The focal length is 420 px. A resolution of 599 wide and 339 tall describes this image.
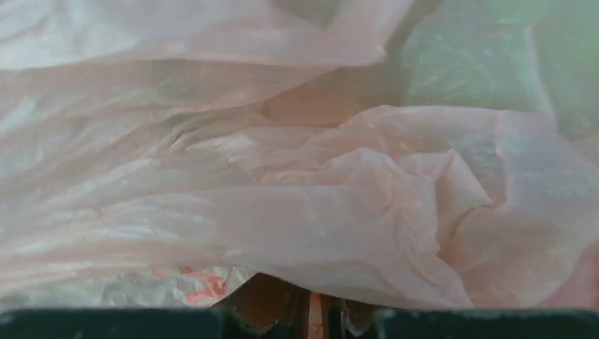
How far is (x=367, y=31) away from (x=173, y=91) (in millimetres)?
83

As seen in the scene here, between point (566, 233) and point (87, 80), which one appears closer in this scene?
point (566, 233)

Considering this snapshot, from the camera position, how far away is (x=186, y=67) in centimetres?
17.2

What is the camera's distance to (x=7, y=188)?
16.3 centimetres

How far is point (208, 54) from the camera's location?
0.17 meters

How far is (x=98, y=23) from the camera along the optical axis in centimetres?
17.7

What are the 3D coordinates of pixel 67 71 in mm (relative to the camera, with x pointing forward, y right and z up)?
(175, -94, 40)

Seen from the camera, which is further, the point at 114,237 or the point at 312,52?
the point at 312,52

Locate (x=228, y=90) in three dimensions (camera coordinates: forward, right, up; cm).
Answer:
(17.2, -2.8, 3.2)

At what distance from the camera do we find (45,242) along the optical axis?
151mm

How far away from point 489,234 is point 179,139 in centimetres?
12.0

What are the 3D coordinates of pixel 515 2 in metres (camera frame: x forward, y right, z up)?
(0.180, 0.094, 0.072)

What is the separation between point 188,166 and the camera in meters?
0.16

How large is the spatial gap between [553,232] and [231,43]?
0.14 meters

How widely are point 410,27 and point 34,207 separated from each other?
16.6cm

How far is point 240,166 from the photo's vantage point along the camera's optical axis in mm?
157

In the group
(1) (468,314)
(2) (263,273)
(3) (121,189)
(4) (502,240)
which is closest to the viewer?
(1) (468,314)

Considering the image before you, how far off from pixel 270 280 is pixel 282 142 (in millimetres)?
78

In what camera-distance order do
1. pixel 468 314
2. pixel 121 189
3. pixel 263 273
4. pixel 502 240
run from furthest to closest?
1. pixel 121 189
2. pixel 502 240
3. pixel 263 273
4. pixel 468 314

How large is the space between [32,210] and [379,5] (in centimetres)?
15.8

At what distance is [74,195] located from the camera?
159mm

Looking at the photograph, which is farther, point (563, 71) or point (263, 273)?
point (563, 71)

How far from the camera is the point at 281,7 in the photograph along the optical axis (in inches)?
7.33
